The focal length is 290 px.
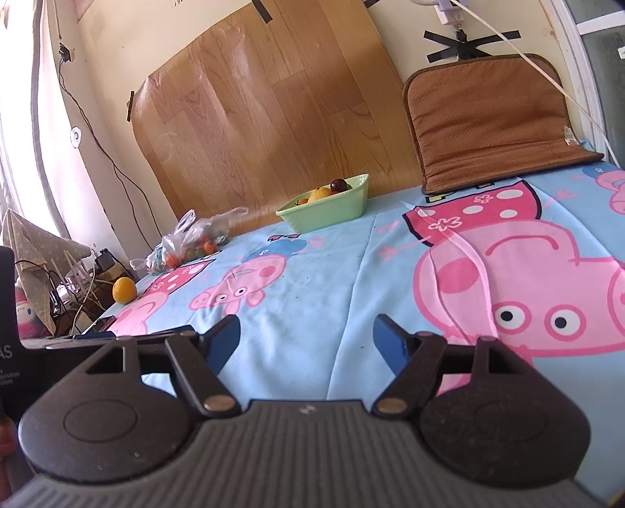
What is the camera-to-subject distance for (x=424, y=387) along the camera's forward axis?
62 mm

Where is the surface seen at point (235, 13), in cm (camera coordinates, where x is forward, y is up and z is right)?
(49.6, 54.9, -15.8)

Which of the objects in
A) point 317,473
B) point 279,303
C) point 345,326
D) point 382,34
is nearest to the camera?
point 317,473

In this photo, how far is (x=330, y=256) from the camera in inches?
14.60

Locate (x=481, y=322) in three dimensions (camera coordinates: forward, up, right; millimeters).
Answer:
(170, -50, 123)

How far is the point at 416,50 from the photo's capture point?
44.4cm

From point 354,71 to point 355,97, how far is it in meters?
0.057

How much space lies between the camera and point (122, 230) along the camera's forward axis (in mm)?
814

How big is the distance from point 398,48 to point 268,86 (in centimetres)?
28.9

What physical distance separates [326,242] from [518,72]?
0.512 m

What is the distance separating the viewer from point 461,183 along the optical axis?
39.5 centimetres

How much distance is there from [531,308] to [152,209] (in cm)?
99.8

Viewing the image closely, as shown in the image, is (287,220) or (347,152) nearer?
(287,220)

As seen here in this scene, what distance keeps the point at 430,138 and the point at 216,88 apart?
0.499 metres

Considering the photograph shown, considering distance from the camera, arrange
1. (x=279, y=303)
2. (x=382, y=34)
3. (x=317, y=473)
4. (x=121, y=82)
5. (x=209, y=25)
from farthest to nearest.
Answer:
(x=121, y=82)
(x=209, y=25)
(x=382, y=34)
(x=279, y=303)
(x=317, y=473)

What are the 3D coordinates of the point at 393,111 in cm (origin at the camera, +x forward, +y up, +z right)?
(52.0, 28.1, 18.1)

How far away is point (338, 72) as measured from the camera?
49.9 cm

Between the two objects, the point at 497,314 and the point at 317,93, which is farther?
the point at 317,93

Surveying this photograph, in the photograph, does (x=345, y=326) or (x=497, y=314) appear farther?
(x=345, y=326)

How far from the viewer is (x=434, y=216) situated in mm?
350

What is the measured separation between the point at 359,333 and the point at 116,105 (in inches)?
39.17

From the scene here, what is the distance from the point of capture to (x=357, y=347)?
8.13 inches

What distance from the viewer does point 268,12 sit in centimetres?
47.7
